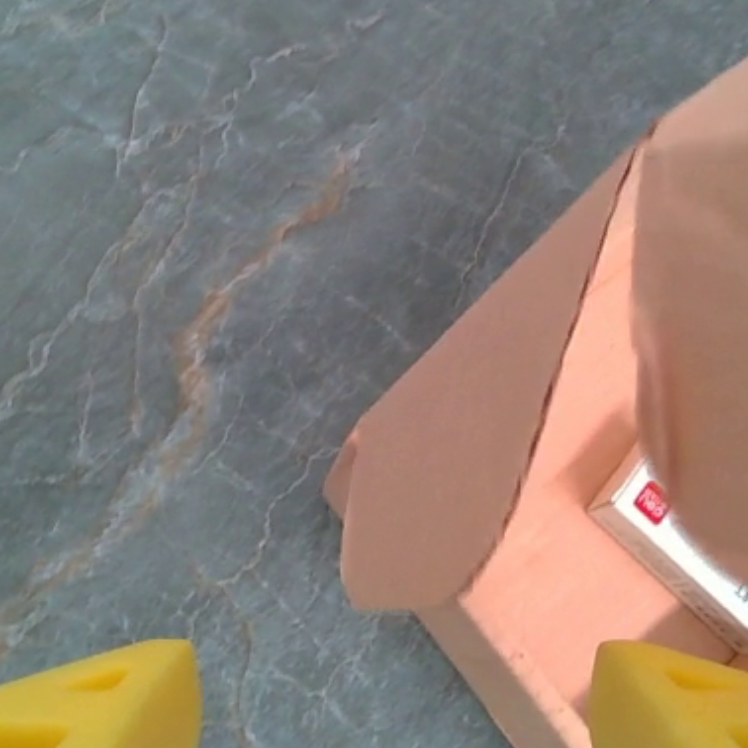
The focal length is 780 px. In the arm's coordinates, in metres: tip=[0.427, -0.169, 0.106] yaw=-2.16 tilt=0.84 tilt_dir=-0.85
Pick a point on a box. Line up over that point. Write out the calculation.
Box: at (747, 618)
Where the gripper would land: (288, 674)
Gap right in the image ≈ 0.110 m
Gap up in the image ≈ 0.012 m
Image right, in the arm's axes = (cos(yaw), sin(yaw)) = (cos(-2.16), sin(-2.16)) = (-0.556, -0.831)
Image up, in the arm's axes = (-sin(yaw), cos(yaw)) = (0.831, -0.556)
Move = gap right × image right + gap up × image up = 0.110 × (-0.556, -0.831) + 0.012 × (0.831, -0.556) = (-0.051, -0.098) m
Goal = tip + move = (0.427, -0.169) + (-0.051, -0.098) = (0.376, -0.267) m
Length of the move = √((-0.051)² + (-0.098)²) = 0.110 m
Lined up before the move (within 0.02 m)? 0.110 ≥ 0.02, so no
